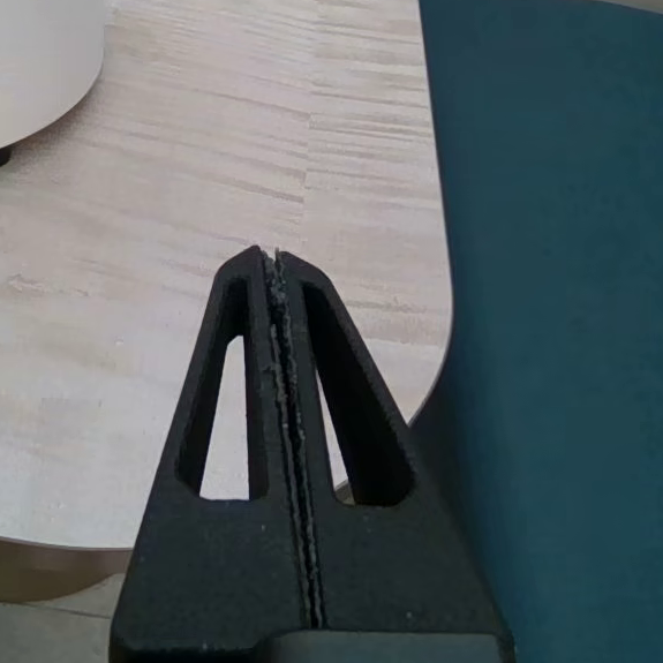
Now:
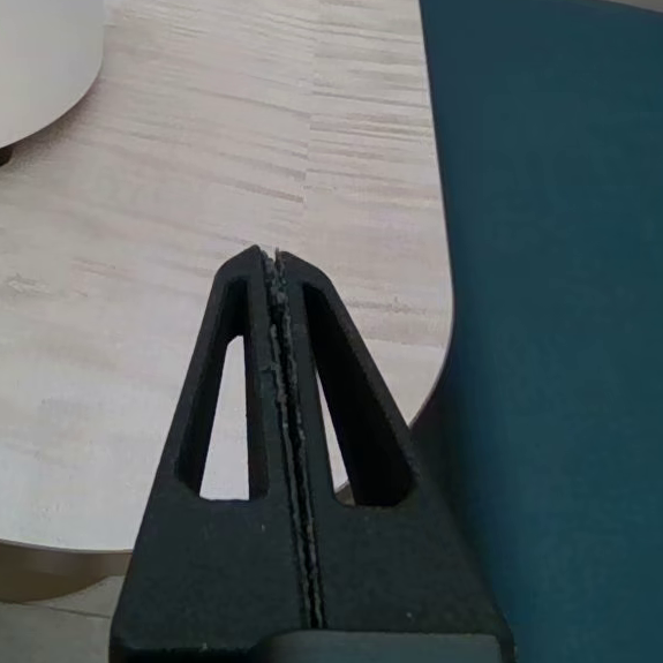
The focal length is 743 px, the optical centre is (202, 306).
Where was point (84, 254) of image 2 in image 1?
[85, 253]
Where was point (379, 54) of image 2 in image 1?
[378, 55]
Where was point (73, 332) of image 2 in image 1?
[73, 331]
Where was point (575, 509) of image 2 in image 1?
[576, 509]
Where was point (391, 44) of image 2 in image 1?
[390, 44]
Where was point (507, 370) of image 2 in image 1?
[508, 371]
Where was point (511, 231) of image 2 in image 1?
[511, 231]
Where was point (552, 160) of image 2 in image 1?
[552, 161]
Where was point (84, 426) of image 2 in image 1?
[85, 424]
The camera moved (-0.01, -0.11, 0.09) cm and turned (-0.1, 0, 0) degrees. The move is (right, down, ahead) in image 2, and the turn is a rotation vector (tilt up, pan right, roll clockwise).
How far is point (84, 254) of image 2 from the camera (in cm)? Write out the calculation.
In image 1: (85, 253)
Lens distortion: small
Corrected for the turn = (85, 253) rotated by (0.1, 0, 0) degrees = (85, 252)
Parallax in y = 252 - 254 = -2 px, too small to triangulate
Depth by eye ≈ 31.4 cm
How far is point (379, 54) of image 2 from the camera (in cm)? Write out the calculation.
In image 1: (378, 55)
Lens distortion: small
Corrected for the turn = (378, 55) rotated by (0.1, 0, 0) degrees = (378, 54)
Parallax in x = 378 - 379 = -1 px, too small to triangulate
Depth by eye ≈ 43.1 cm
